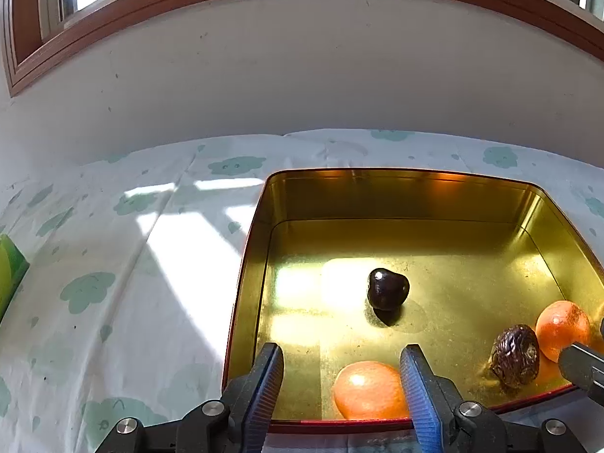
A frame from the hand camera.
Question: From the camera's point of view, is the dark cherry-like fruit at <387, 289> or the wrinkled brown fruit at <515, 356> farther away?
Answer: The dark cherry-like fruit.

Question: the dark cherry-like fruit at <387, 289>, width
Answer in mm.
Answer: 25 millimeters.

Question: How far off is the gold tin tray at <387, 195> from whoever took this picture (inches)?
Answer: 9.2 inches.

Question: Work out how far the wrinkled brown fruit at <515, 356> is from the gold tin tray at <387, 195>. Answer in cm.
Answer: 15.4 centimeters.

